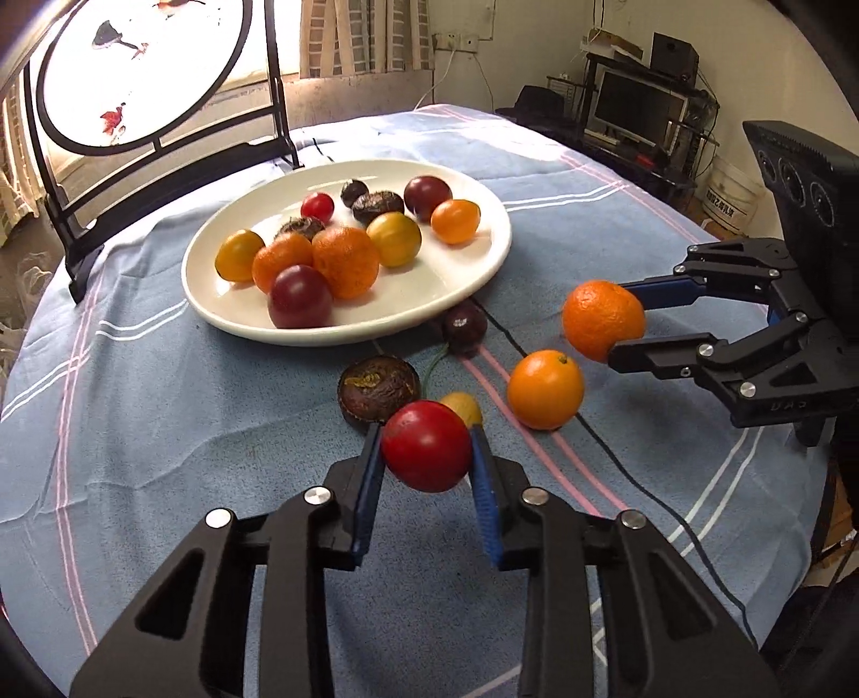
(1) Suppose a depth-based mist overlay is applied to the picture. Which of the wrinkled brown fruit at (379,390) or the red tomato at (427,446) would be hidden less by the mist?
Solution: the red tomato
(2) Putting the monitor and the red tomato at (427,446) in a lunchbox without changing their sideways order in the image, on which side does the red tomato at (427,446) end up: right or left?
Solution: left
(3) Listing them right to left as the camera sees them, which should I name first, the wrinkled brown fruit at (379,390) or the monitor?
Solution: the monitor
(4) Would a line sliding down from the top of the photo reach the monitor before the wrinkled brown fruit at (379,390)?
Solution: yes
